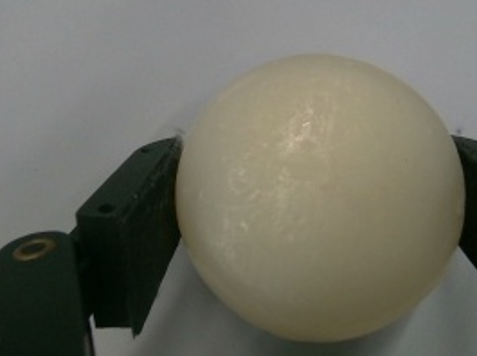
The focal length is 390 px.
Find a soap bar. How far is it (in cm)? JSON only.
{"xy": [319, 182], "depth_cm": 7.2}
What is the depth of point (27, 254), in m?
0.064
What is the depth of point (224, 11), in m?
0.142
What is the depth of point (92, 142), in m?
0.124
